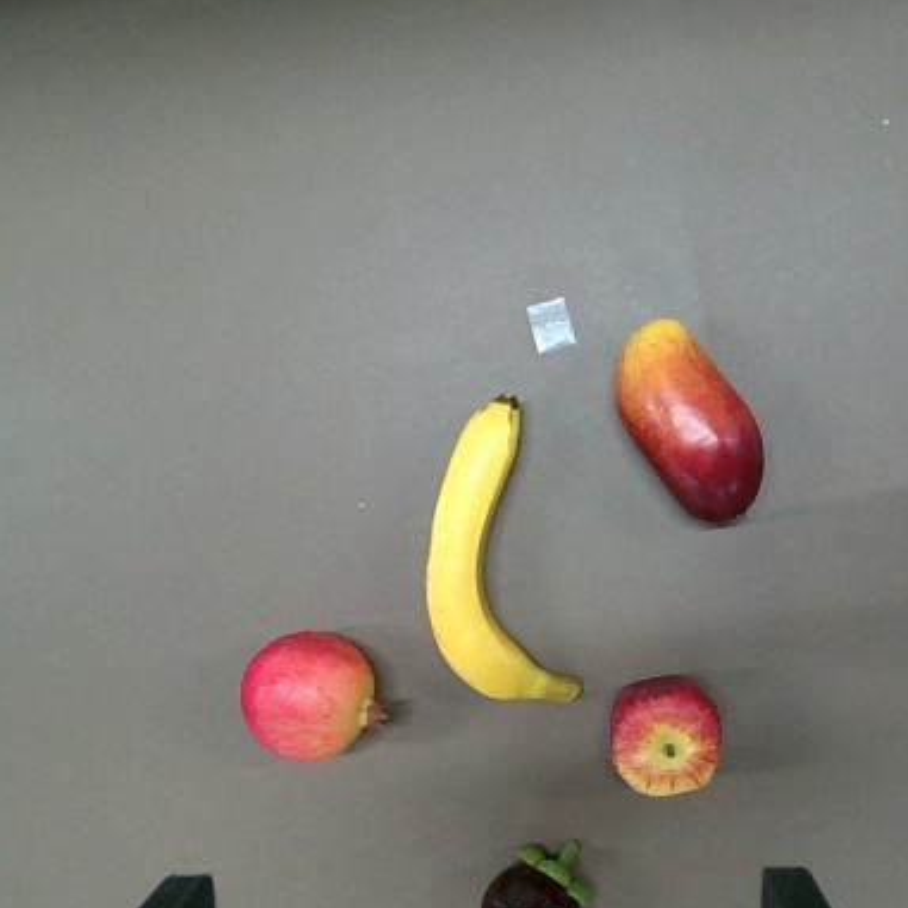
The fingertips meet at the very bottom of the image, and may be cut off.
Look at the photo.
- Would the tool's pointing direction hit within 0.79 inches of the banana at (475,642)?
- no
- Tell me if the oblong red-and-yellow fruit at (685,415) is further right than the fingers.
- yes
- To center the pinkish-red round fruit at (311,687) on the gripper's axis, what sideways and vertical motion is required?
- It's 12.9 centimeters to the left and 5.2 centimeters down.
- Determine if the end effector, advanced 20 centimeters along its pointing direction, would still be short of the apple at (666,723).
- yes
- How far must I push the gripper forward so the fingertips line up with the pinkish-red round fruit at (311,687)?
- Still 36.2 centimeters.
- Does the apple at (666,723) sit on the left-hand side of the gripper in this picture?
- no
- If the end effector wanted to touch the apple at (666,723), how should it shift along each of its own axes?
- In the gripper's own frame, the offset from the fingertips to the apple at (666,723) is 7.3 centimeters to the right, 7.0 centimeters down and 35.2 centimeters forward.
